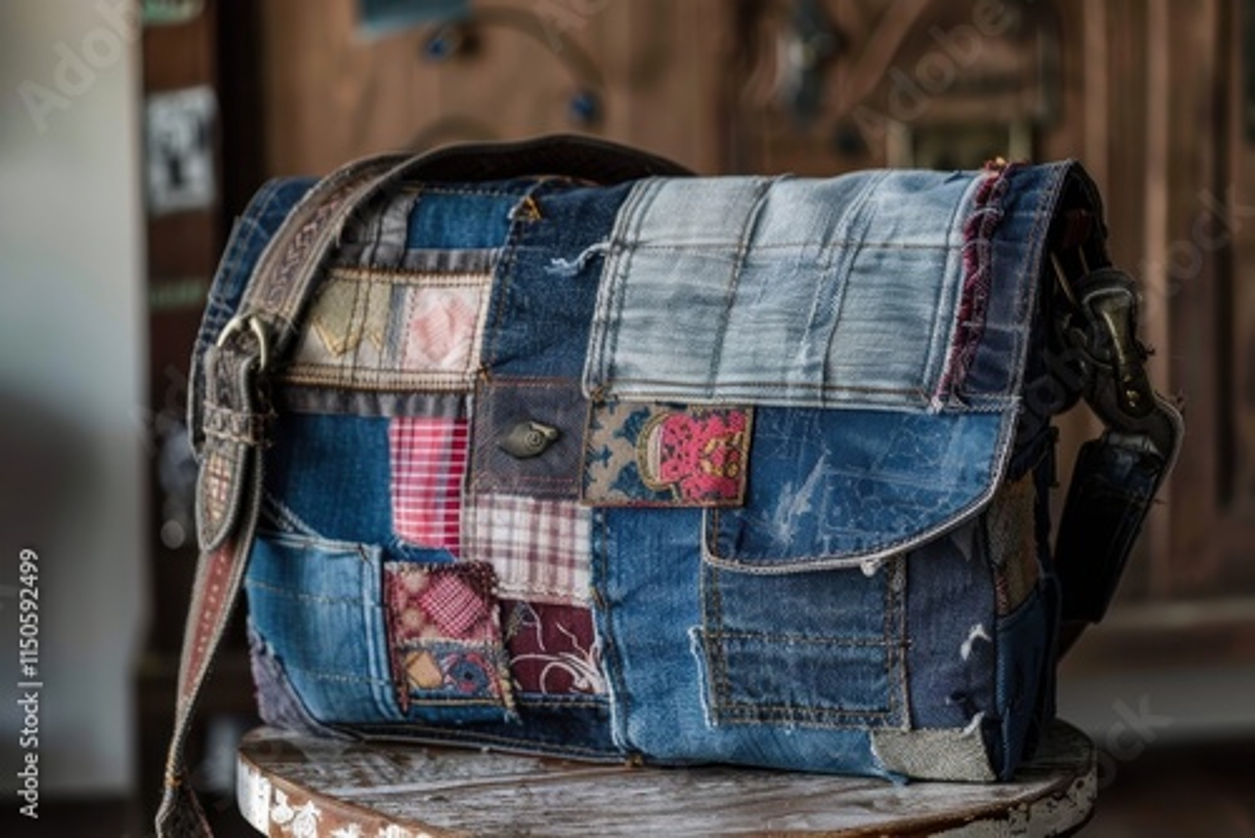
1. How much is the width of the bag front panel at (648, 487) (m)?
About 0.347 m.
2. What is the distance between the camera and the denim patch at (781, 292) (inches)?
The camera is 50.3 in from the denim patch at (781, 292).
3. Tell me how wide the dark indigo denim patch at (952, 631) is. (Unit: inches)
I'd say 1.5 in.
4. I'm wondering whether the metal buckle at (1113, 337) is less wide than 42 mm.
yes
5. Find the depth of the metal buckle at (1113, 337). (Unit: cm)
127.8 cm.
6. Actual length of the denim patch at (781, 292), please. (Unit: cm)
Approximately 16.9 cm.
